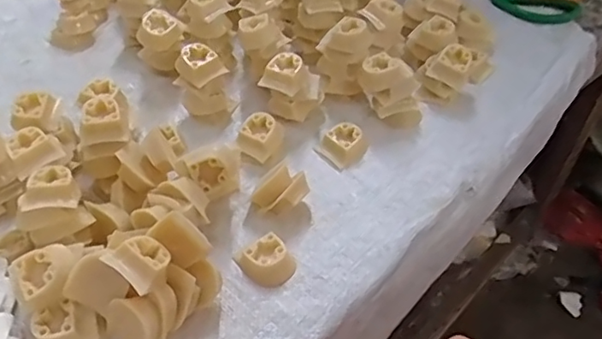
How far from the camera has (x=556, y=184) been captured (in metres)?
1.19

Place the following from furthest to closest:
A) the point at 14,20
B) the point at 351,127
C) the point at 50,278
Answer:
1. the point at 14,20
2. the point at 351,127
3. the point at 50,278

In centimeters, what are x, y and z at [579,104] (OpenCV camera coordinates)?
(49.2, -11.4, 100.0)

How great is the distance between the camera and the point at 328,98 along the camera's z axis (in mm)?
584

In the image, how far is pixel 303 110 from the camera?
0.55 m

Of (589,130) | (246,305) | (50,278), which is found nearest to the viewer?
(50,278)

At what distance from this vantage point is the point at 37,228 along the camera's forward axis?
429mm

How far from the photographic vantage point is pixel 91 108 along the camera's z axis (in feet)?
1.56

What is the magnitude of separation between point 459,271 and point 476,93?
75.8 cm

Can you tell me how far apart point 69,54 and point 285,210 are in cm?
35.1

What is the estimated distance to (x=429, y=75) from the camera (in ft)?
1.87

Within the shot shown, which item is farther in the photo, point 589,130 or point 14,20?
point 589,130

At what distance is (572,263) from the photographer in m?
1.30

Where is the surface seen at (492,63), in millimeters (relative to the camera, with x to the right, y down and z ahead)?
(208, -115, 614)

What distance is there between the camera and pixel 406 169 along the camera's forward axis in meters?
0.53

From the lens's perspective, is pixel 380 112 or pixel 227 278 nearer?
pixel 227 278

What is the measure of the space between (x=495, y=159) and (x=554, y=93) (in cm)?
13.4

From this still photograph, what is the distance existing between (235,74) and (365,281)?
29.1 centimetres

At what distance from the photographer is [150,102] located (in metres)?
0.59

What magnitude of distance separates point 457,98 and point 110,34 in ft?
1.36

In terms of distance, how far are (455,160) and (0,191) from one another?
1.337 ft

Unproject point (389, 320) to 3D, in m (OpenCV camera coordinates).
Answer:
(0.075, 0.128, 0.482)
